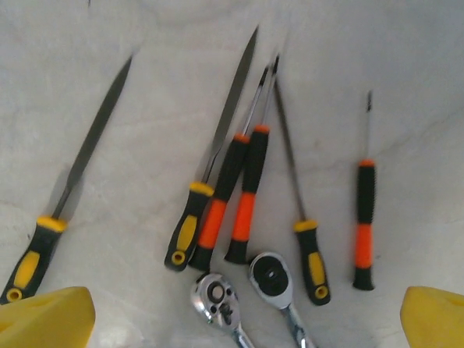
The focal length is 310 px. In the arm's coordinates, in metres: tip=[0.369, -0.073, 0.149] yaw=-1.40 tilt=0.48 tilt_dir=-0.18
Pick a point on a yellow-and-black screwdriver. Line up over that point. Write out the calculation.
Yellow-and-black screwdriver: pixel (30, 269)
Going straight down, the gripper lands at: (215, 240)
Gap right in the picture ≈ -0.114 m
Gap up in the picture ≈ -0.014 m
Picture right, in the arm's axes = (cos(yaw), sin(yaw)) = (cos(-1.40), sin(-1.40)) = (0.170, -0.985)
Picture up, in the arm's axes = (-sin(yaw), cos(yaw)) = (0.985, 0.170)
Move = gap right * picture right + gap up * picture up = -0.114 * (0.170, -0.985) + (-0.014) * (0.985, 0.170) = (-0.033, 0.110) m
Target = tip + move = (0.369, -0.073) + (-0.033, 0.110) = (0.336, 0.037) m
Length of the move = sqrt((-0.033)^2 + 0.110^2) = 0.115 m
Lined up to begin with (within 0.02 m)? 0.115 >= 0.02, so no
